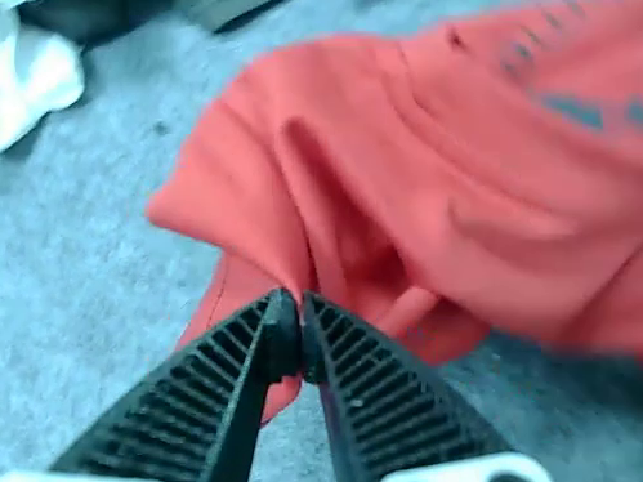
Where along the depth axis is the white cloth at (x=1, y=23), counting from the camera? (in inches) Answer in JSON. -> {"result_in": 11.9}
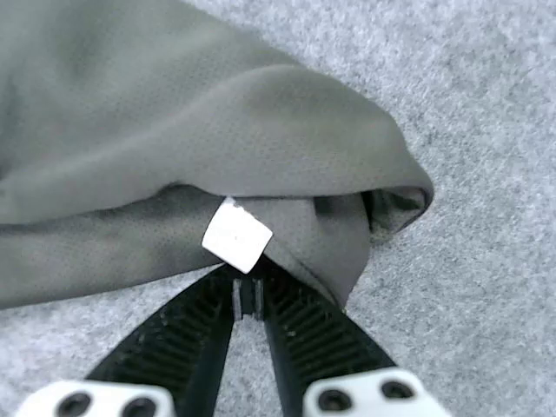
Where along the depth axis is the point at (x=198, y=389), counting from the camera? (in inches) Answer in JSON. -> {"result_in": 4.3}
